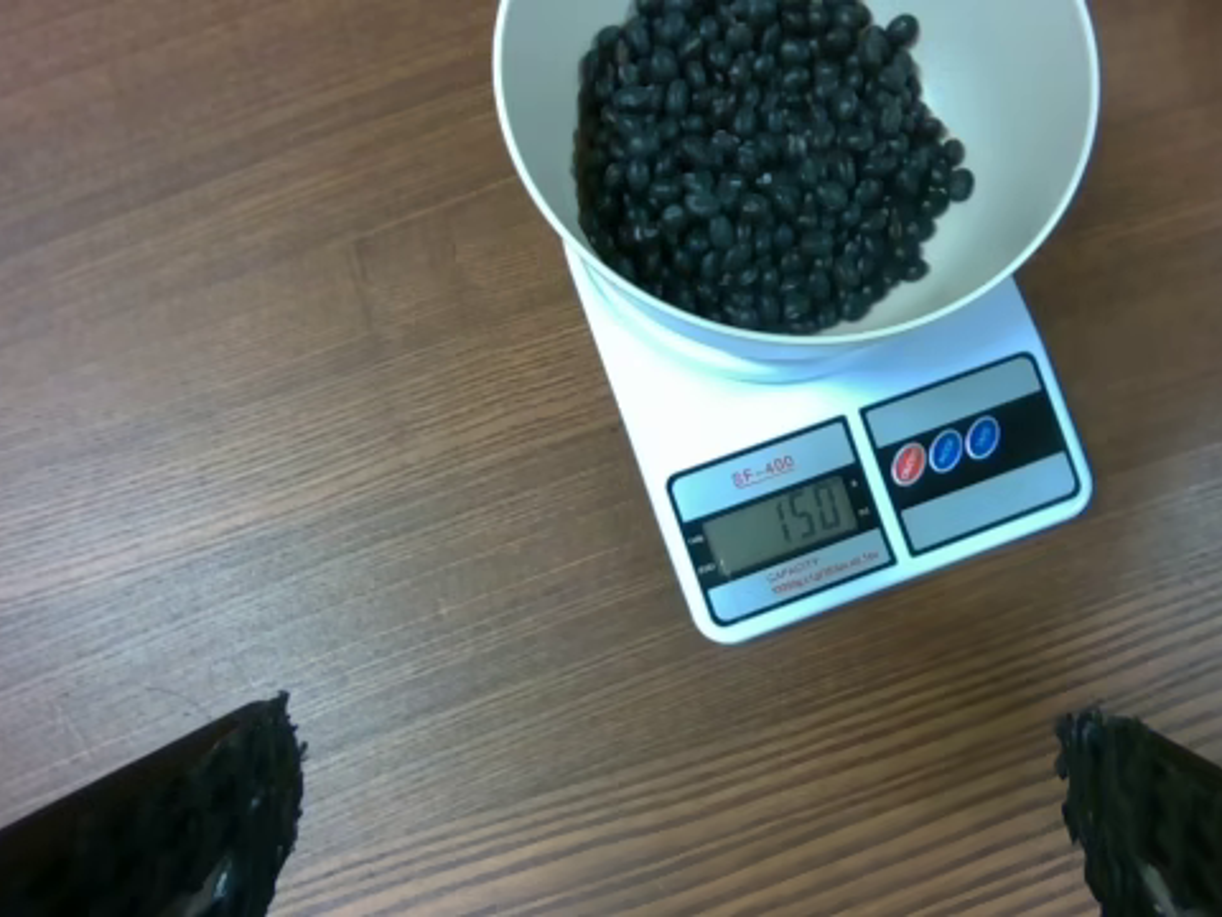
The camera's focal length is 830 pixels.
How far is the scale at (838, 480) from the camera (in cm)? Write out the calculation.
Real size ≈ 15.0 cm
Edge pixels: (637, 454), (1029, 320)
Size in pixels = √((1029 - 637)² + (454 - 320)²) = 414 px
Distance from the camera = focal length × real size / size in pixels = 830 × 15.0 / 414 = 30.1 cm
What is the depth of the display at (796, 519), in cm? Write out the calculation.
Real size ≈ 5.1 cm
Edge pixels: (714, 551), (850, 499)
Size in pixels = √((850 - 714)² + (551 - 499)²) = 146 px
Distance from the camera = focal length × real size / size in pixels = 830 × 5.1 / 146 = 29.0 cm
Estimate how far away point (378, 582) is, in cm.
30.0
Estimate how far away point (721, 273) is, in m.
0.265
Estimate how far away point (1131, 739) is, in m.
0.088
